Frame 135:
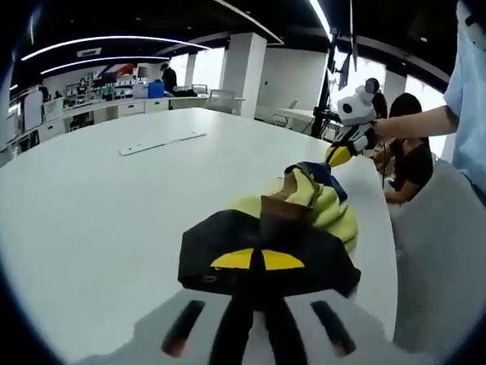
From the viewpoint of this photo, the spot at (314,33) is 2.8 m away.
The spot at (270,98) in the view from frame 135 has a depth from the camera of 4.7 m.
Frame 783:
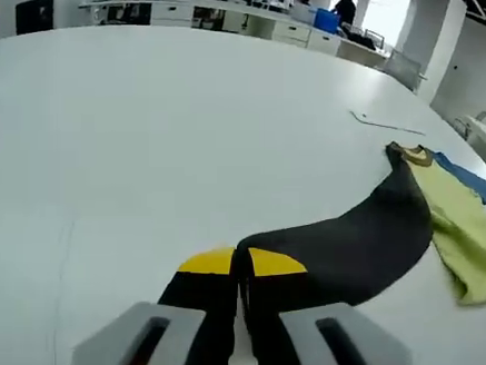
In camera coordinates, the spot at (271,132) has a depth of 0.3 m.
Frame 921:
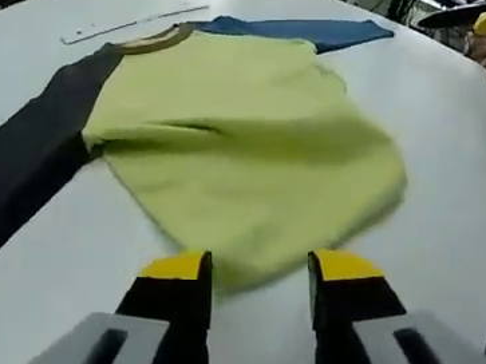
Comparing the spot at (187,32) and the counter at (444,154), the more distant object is the spot at (187,32).
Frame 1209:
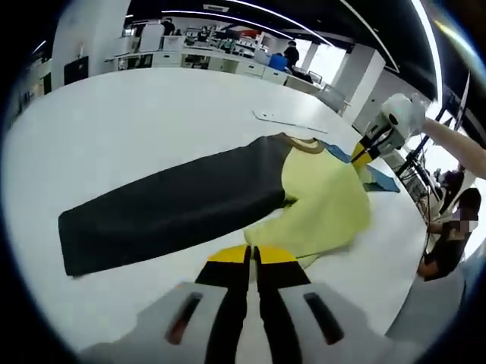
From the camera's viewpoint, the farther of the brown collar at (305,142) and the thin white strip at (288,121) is the thin white strip.
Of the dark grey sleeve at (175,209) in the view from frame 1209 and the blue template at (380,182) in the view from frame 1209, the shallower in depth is the dark grey sleeve.
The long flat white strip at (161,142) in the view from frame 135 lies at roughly 0.4 m from the camera.
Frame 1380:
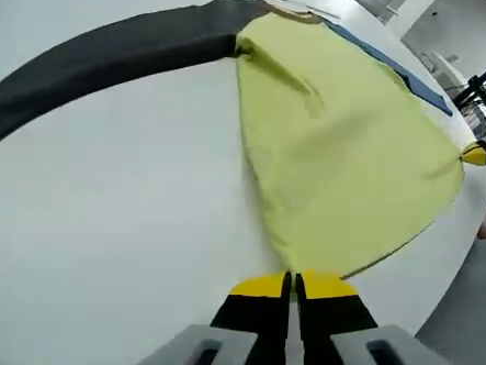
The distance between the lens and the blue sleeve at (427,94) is 0.4 m.
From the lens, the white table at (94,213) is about 0.1 m away.
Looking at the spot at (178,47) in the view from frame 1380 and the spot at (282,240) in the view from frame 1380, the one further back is the spot at (178,47) in the view from frame 1380.
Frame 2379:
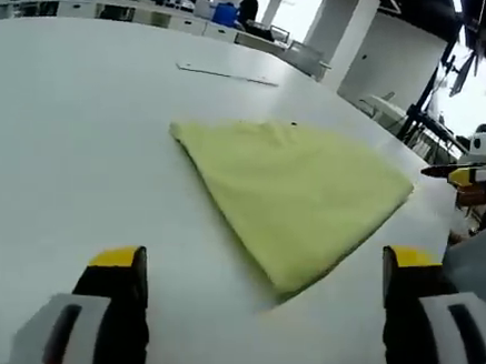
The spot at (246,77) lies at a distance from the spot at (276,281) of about 0.5 m.
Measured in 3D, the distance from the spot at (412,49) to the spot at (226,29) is 4.0 m.
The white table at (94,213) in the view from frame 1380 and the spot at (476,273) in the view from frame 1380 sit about 0.4 m from each other.
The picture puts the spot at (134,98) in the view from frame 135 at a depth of 2.2 m.
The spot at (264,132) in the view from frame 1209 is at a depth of 0.4 m.
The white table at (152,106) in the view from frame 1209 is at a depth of 0.3 m.
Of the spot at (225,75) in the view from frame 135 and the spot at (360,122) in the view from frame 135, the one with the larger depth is the spot at (225,75) in the view from frame 135.
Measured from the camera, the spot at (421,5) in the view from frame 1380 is 2.3 m away.
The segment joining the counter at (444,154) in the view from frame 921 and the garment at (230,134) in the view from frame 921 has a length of 0.2 m.
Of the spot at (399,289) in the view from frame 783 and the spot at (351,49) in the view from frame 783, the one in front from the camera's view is the spot at (399,289) in the view from frame 783.
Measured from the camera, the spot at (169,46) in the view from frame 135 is 4.4 m away.
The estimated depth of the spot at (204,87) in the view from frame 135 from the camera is 4.1 m.
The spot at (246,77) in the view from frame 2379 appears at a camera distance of 0.6 m.
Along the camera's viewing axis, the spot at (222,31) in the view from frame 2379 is 2.2 m out.
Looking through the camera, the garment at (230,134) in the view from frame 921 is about 0.2 m away.
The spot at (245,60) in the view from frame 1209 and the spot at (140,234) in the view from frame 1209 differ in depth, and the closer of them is the spot at (140,234) in the view from frame 1209.
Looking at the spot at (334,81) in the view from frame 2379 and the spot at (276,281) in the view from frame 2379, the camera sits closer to the spot at (276,281) in the view from frame 2379.
